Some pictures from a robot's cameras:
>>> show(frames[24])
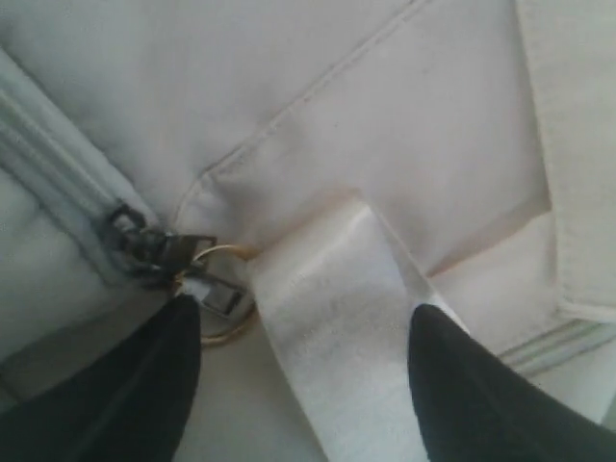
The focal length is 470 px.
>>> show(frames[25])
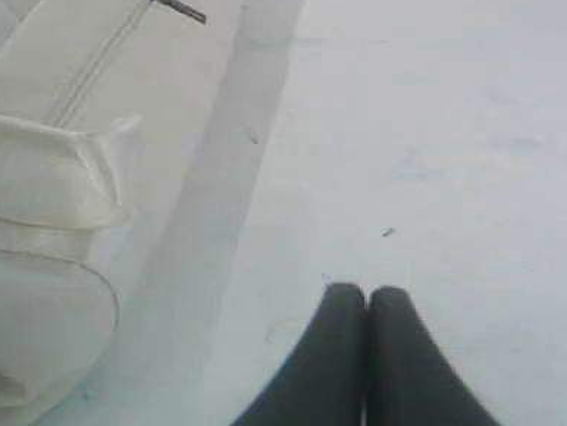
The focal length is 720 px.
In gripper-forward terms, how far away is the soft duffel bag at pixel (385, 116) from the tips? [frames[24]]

approximately 3.4 cm

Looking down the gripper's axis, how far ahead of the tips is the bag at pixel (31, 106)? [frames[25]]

approximately 17.7 cm

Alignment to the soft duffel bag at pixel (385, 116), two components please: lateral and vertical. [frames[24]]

right by 2.3 cm and up by 5.0 cm

